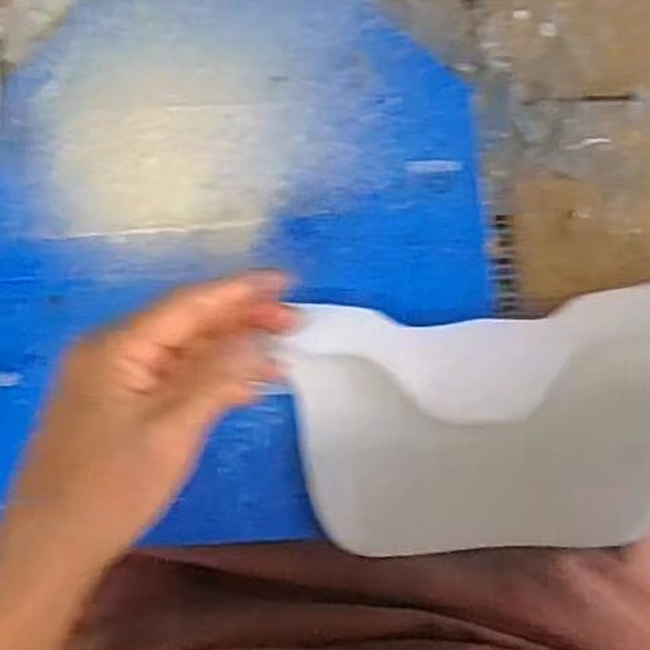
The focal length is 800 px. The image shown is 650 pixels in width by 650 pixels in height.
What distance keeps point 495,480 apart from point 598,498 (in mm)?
54

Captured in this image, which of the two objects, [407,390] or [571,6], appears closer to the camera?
[407,390]

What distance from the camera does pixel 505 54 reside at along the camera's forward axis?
1.564 ft

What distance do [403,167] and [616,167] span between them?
0.406ft

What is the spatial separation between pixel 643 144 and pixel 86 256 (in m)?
0.330

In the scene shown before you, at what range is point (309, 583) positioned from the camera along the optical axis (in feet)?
1.581

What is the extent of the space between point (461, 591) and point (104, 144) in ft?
1.117

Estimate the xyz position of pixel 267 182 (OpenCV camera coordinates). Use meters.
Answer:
(-0.033, -0.082, 0.462)

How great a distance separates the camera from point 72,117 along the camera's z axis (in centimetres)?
47.0

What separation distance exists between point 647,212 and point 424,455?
189 mm

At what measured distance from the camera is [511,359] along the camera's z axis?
434 millimetres

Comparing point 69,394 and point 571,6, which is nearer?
point 69,394

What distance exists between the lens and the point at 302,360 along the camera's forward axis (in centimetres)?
42.3

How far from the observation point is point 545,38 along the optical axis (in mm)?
481

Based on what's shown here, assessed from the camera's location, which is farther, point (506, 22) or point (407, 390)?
point (506, 22)

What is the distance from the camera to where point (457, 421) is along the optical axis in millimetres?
439

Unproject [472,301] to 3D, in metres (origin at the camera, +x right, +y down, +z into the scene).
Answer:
(0.083, -0.013, 0.449)

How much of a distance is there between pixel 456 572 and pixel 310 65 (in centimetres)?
31.8

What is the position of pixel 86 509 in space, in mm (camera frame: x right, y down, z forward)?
(-87, 67, 293)

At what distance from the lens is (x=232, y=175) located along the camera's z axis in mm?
463

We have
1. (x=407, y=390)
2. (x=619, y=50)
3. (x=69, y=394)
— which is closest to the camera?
(x=69, y=394)

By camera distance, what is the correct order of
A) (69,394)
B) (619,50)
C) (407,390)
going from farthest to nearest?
(619,50)
(407,390)
(69,394)

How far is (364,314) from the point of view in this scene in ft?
1.409
